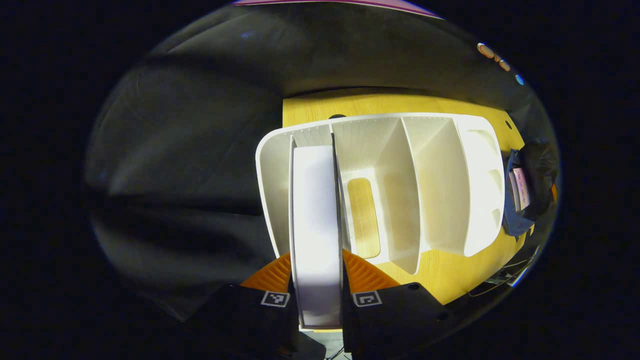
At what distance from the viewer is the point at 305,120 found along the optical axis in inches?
14.45

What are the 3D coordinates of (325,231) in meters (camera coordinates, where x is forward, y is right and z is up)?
(0.108, 0.004, -0.038)

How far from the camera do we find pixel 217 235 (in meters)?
0.384

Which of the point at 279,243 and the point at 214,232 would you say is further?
the point at 214,232

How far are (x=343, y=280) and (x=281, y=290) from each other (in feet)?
0.140

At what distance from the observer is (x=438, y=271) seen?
0.847ft

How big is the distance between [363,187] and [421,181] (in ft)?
0.411

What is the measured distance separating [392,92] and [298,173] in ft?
1.405

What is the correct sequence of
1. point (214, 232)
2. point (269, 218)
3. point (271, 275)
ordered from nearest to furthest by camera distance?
point (271, 275), point (269, 218), point (214, 232)

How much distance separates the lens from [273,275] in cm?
9.3

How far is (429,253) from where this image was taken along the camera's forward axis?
0.270 m

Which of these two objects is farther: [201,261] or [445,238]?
[201,261]

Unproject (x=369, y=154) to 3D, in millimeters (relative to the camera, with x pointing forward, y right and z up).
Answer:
(257, 84, 56)

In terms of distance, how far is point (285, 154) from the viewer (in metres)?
0.197

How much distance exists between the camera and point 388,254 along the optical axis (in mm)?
286

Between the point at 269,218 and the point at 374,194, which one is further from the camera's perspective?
the point at 374,194

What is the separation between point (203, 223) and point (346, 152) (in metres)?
0.431

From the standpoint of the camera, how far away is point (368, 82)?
0.938 feet

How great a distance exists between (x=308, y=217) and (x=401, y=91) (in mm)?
479

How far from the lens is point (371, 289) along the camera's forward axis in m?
0.075

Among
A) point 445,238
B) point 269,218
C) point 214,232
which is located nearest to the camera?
point 269,218

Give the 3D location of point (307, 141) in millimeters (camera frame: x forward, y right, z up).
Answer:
(182, -15, 55)

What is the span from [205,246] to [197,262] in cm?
6.3
